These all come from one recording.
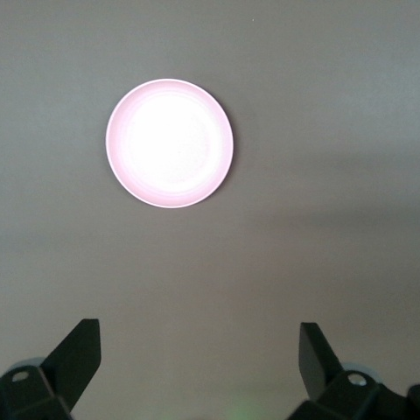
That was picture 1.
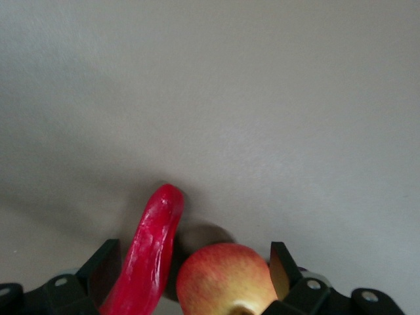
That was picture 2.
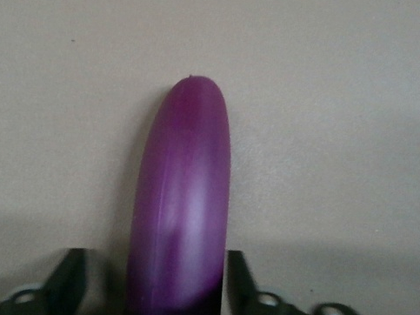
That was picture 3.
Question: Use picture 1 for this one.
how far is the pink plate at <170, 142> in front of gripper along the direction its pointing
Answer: Estimated 39.5 cm.

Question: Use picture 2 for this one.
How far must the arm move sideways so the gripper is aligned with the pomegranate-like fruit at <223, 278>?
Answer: Maybe 1.8 cm to the right.

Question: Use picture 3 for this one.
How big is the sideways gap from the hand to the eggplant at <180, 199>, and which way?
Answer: Close to 1.1 cm to the right.

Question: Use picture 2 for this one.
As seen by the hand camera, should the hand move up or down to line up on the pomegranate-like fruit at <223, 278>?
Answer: The gripper should go down.

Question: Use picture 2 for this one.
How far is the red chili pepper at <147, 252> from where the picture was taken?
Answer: It's about 17.8 cm away.

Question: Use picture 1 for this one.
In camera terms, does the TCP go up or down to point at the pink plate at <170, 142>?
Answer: Move up in the image.

